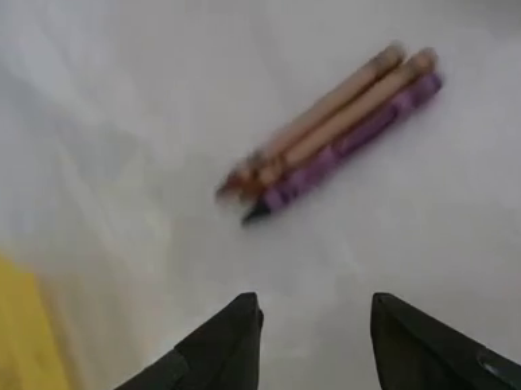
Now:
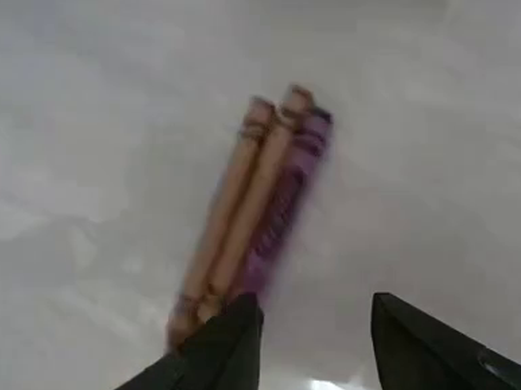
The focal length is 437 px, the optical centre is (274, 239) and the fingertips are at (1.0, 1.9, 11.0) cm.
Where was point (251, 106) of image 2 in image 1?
[387, 48]
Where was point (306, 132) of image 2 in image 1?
[417, 85]
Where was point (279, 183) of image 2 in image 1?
[379, 109]
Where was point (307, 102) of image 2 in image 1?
[430, 65]
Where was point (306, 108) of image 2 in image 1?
[427, 68]
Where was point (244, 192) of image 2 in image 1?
[348, 105]
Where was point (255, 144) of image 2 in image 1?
[373, 77]
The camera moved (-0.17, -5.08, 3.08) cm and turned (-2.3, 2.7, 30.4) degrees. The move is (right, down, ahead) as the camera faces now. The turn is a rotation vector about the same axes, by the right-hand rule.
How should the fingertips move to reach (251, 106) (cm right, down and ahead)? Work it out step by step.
Same point in image 1: (387, 48)
Lens distortion: small
With the camera's turn undone = (387, 48) rotated by (2.3, -2.7, -30.4) degrees = (250, 2)
Shift in y = 2 - 106 = -104 px
Pixels from centre = 2 - 239 = -237 px
Depth = (focal length × move down - pixels from centre × move ahead) / shift = (437 × (-5.08) - (-237) × 3.08) / (-104) = (-2219.96 - (-729.96)) / (-104) = -1490 / (-104) = 14.3 cm
Right of the camera = (x - centre x) × depth / focal length = (251 - 274) × 14.3 / 437 = -0.8 cm
Down from the camera = (y - centre y) × depth / focal length = (106 - 239) × 14.3 / 437 = -4.4 cm
Offset = (right, down, depth) - fingertips = (-0.8, -4.4, 14.3) - (1.0, 1.9, 11.0) = (-1.8, -6.3, 3.3) cm
Between the fingers? no
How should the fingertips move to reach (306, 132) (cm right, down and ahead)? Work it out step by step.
Same point in image 1: (417, 85)
Lens distortion: small
With the camera's turn undone = (417, 85) rotated by (2.3, -2.7, -30.4) degrees = (295, 21)
Shift in y = 21 - 132 = -111 px
Pixels from centre = 21 - 239 = -218 px
Depth = (focal length × move down - pixels from centre × move ahead) / shift = (437 × (-5.08) - (-218) × 3.08) / (-111) = (-2219.96 - (-671.44)) / (-111) = -1548.52 / (-111) = 14.0 cm
Right of the camera = (x - centre x) × depth / focal length = (306 - 274) × 14.0 / 437 = 1.0 cm
Down from the camera = (y - centre y) × depth / focal length = (132 - 239) × 14.0 / 437 = -3.4 cm
Offset = (right, down, depth) - fingertips = (1.0, -3.4, 14.0) - (1.0, 1.9, 11.0) = (0.0, -5.3, 3.0) cm
Between the fingers? no
